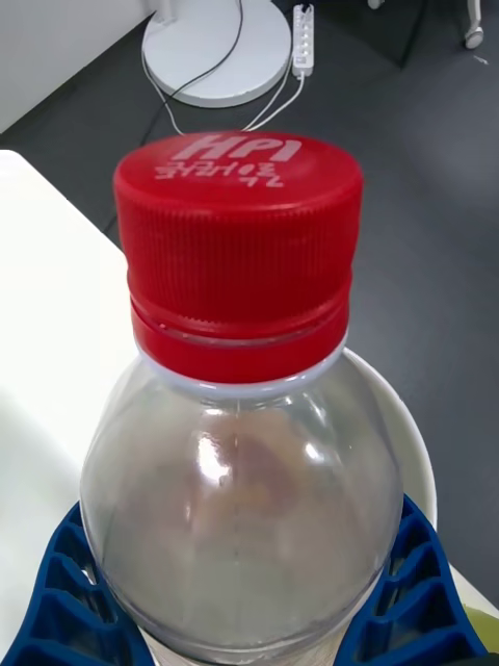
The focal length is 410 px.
Between point (217,37) and point (76,291), the nearer to the camera turns out to be point (76,291).
The distance from the camera to the white power strip at (301,24) is 1.6 meters.
The white power strip at (301,24) lies at a distance from point (452,160) of about 0.8 meters.
